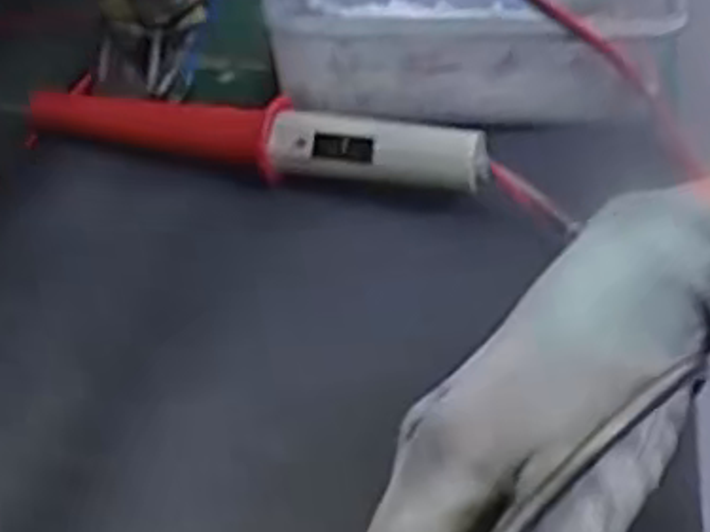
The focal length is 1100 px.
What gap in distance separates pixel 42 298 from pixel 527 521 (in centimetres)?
32.4

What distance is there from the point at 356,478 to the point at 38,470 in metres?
0.13

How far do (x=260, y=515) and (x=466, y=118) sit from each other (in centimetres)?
26.4

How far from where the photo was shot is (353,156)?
1.777 feet

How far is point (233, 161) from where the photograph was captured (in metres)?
0.57

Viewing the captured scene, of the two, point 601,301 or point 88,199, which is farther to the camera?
point 88,199

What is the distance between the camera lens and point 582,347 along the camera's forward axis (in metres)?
0.28

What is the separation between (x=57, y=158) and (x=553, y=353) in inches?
15.75

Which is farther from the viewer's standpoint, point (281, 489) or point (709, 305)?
point (281, 489)

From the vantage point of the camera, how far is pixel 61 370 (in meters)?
0.48

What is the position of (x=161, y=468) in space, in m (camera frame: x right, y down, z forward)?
(-0.076, 0.080, 0.431)

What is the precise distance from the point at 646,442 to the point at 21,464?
0.27 meters

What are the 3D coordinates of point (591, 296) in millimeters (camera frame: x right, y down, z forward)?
(63, 8, 293)

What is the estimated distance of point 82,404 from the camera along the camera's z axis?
1.529ft

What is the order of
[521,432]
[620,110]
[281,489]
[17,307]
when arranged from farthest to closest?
[620,110] → [17,307] → [281,489] → [521,432]

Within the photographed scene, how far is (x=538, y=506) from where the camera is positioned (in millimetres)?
255

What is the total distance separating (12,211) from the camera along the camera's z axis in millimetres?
594

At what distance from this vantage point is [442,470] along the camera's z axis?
284mm

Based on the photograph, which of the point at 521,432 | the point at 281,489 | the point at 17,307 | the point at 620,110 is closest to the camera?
the point at 521,432

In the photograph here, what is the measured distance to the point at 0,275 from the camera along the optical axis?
536mm

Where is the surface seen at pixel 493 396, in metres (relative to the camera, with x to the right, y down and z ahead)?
(0.036, 0.034, 0.283)

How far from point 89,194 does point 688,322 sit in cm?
37.5
